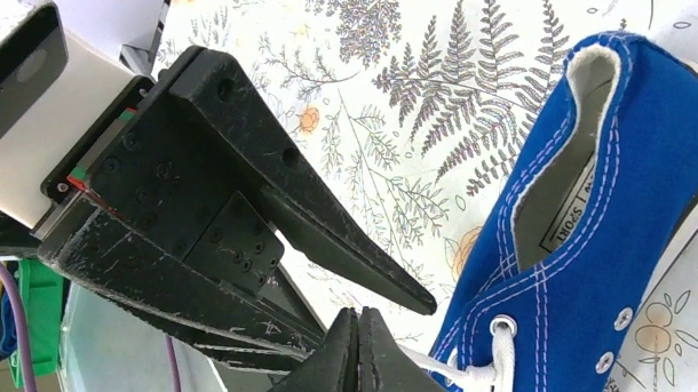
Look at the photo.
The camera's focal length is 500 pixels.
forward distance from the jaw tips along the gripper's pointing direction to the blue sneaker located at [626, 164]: 3 centimetres
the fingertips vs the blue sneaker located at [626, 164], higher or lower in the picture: lower
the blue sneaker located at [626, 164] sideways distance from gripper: right: 8 centimetres
